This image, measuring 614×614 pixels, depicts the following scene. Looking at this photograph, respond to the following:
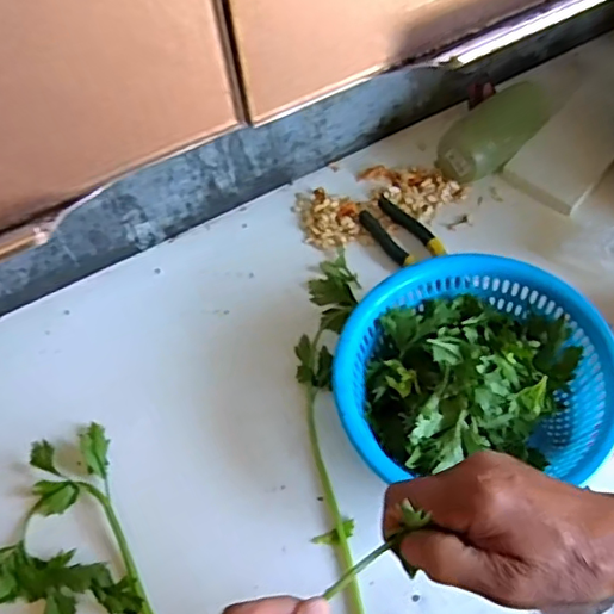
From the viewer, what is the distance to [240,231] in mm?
809

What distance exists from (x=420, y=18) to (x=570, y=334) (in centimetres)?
40.9

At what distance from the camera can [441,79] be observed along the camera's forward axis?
0.86m

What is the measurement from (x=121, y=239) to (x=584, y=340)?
493 millimetres

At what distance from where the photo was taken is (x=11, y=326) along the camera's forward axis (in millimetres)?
753

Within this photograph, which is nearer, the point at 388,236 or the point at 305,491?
the point at 305,491

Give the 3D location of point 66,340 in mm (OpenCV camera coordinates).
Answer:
(-243, 38, 741)

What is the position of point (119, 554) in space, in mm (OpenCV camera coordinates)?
(-163, 220, 609)

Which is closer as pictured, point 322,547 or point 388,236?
point 322,547

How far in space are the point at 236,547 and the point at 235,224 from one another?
0.37 metres

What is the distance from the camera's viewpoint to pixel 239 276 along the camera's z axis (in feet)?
2.54

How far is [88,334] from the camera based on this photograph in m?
0.74

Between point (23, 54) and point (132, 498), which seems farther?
point (23, 54)

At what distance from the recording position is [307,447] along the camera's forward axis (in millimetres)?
657

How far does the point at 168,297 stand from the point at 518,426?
1.297ft

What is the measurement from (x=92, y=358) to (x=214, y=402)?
13.6 centimetres

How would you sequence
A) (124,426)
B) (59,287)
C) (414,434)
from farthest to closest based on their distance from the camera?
1. (59,287)
2. (124,426)
3. (414,434)

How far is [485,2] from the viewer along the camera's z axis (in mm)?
325

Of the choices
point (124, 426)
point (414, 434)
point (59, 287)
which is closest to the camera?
point (414, 434)

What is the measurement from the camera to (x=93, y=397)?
0.70 m

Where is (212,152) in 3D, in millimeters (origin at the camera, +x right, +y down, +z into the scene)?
(-94, -158, 748)

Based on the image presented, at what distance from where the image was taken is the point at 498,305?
0.68 meters

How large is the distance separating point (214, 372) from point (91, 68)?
38.1 centimetres
